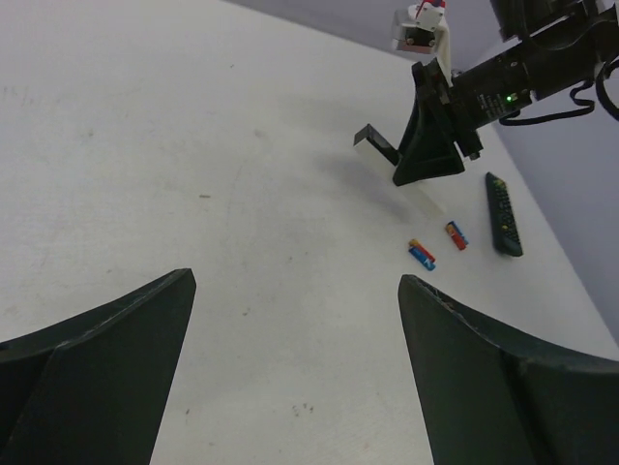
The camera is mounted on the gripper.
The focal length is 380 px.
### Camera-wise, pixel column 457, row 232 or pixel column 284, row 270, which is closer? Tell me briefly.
Pixel column 284, row 270.

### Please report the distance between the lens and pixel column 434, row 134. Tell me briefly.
Somewhere near 37.9 cm.

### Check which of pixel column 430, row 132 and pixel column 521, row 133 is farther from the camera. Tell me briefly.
Farther: pixel column 521, row 133

